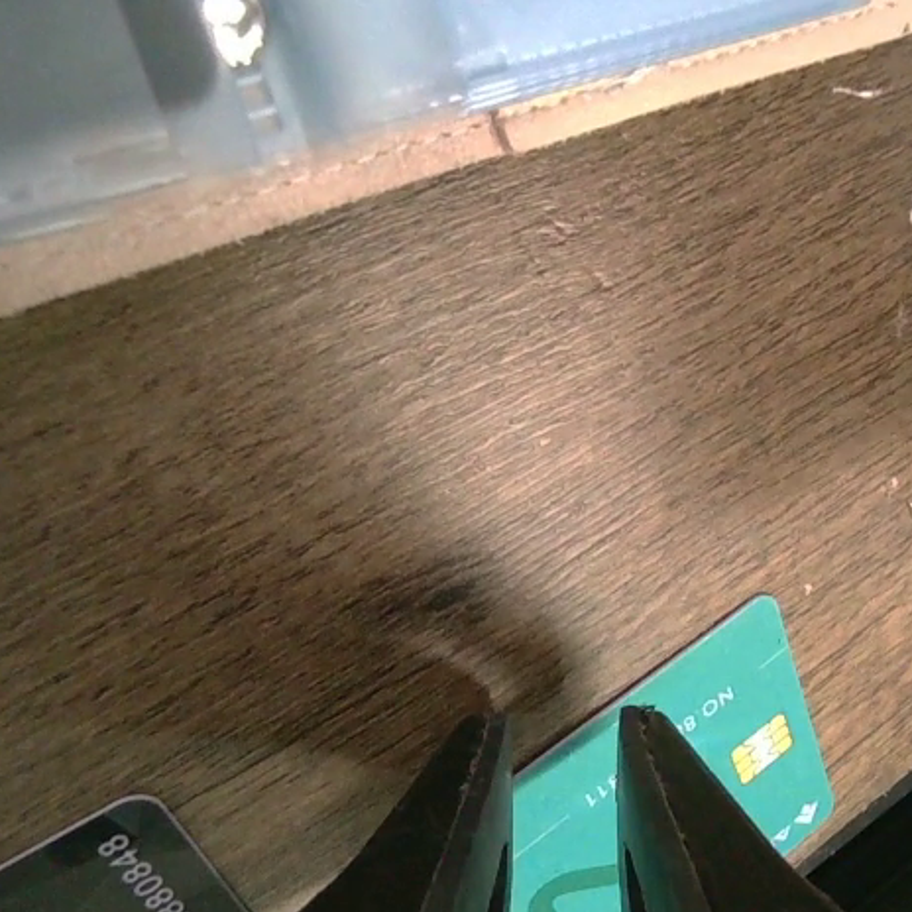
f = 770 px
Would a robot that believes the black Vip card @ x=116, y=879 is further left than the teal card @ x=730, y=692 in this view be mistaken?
no
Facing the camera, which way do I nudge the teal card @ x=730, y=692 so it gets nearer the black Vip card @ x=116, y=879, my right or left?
right
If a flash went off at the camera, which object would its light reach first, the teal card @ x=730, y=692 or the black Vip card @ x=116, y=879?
the black Vip card
